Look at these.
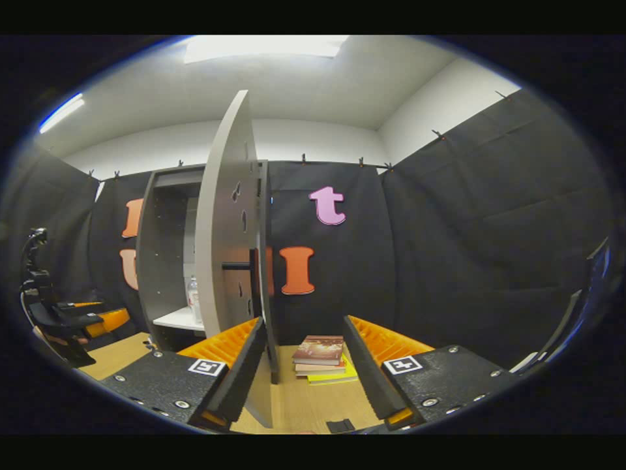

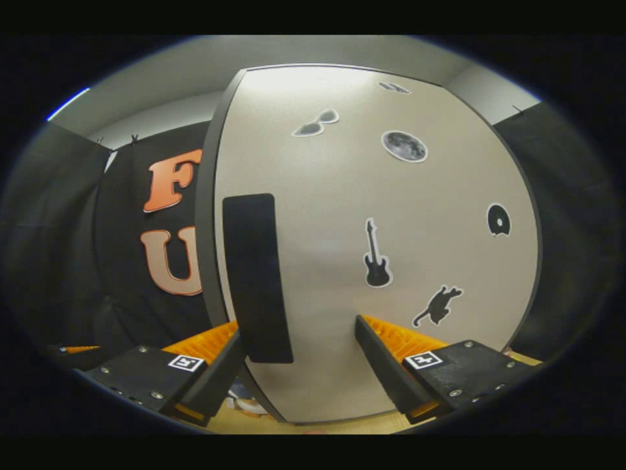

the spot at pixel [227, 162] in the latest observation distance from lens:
16.1 centimeters.
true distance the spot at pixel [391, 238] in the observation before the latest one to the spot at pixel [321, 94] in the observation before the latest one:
172.9 centimeters.
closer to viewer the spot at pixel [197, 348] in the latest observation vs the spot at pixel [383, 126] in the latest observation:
The spot at pixel [197, 348] in the latest observation.
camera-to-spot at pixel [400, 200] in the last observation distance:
16.8 centimeters.
